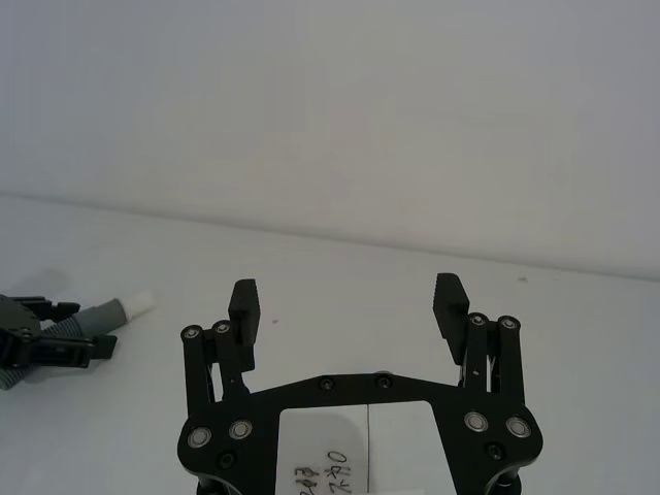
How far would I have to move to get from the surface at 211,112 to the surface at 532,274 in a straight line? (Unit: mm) 415 millimeters
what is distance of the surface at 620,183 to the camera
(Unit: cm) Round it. 43 centimeters
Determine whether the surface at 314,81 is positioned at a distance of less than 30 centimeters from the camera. no
